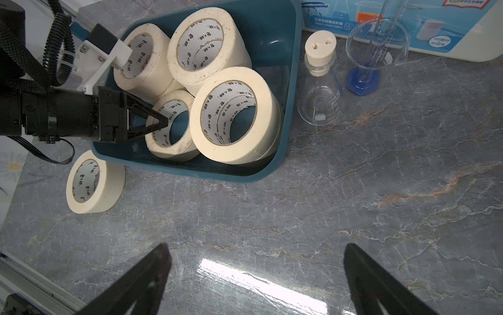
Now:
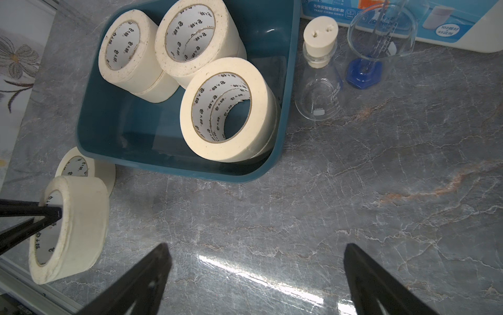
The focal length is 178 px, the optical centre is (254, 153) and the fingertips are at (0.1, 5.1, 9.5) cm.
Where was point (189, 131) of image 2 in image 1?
[198, 134]
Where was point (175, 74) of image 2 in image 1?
[186, 82]
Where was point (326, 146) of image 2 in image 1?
[327, 150]
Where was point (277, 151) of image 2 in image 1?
[280, 154]
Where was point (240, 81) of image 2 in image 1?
[246, 88]
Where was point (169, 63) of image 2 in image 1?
[180, 72]
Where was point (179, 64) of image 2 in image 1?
[190, 73]
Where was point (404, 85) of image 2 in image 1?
[401, 92]
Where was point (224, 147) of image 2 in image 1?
[230, 149]
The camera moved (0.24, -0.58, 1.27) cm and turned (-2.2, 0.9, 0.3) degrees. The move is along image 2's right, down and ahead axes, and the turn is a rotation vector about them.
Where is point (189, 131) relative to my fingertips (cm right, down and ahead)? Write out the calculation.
In image 1: (198, 134)
Lens distortion: small
Without the rotation = (198, 134) rotated by (2.2, -0.9, -0.3) degrees = (195, 127)
Shift in x = 195 - 189 = 6 px, too small to triangulate
Depth by eye: about 21.9 cm
Right of the camera: about -8.1 cm
Down from the camera: about -2.5 cm
From the fingertips = (right, down, depth) - fingertips = (-8.1, -2.5, 21.9) - (0.1, 5.1, 9.5) = (-8.2, -7.6, 12.4) cm
Between the fingers? no
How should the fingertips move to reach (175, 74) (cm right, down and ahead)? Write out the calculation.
In image 1: (186, 82)
Lens distortion: small
Without the rotation = (186, 82) rotated by (2.2, -0.9, -0.3) degrees = (181, 74)
Shift in x = 181 - 175 = 6 px, too small to triangulate
Depth by eye: about 23.6 cm
Right of the camera: about -10.5 cm
Down from the camera: about -9.8 cm
From the fingertips = (right, down, depth) - fingertips = (-10.5, -9.8, 23.6) - (0.1, 5.1, 9.5) = (-10.6, -14.9, 14.1) cm
Between the fingers? no
